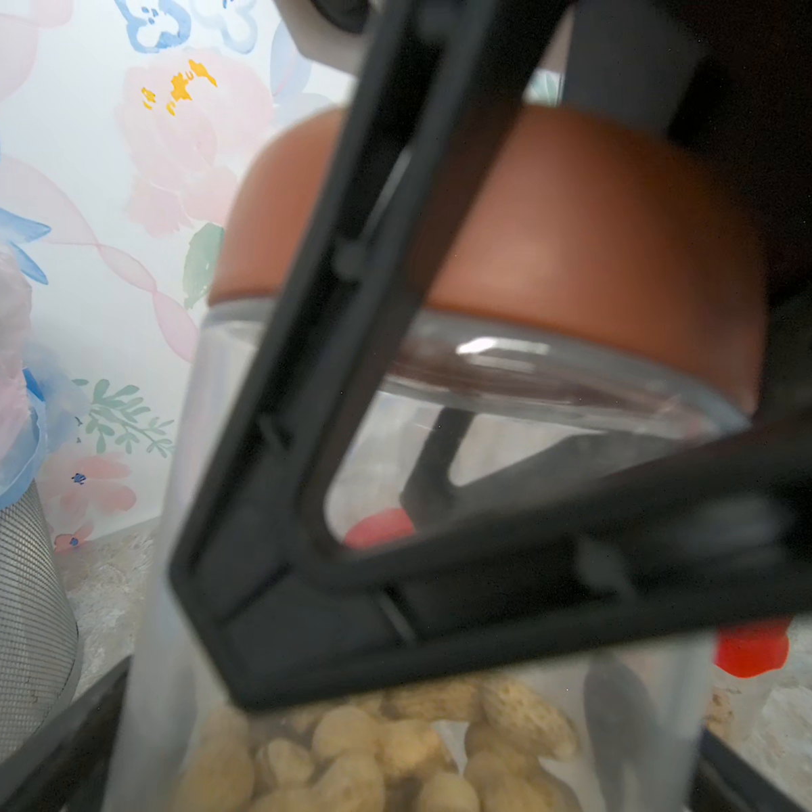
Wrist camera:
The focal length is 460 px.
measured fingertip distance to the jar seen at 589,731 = 4.6 centimetres
